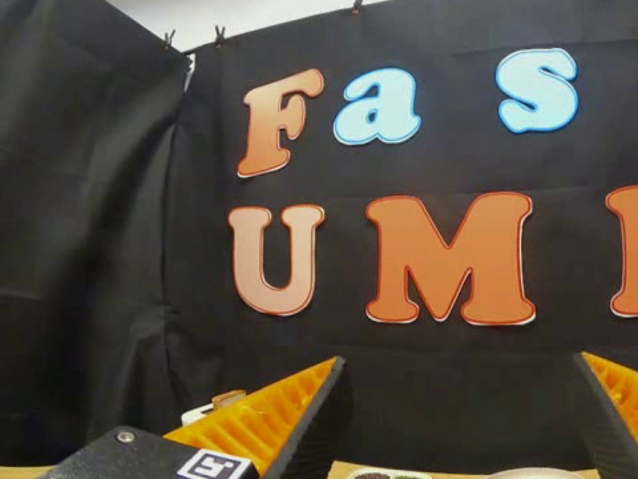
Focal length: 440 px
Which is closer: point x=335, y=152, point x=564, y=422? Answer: point x=564, y=422
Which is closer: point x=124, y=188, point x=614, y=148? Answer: point x=614, y=148
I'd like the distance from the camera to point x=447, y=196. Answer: 809 mm
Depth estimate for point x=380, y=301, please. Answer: 842 mm
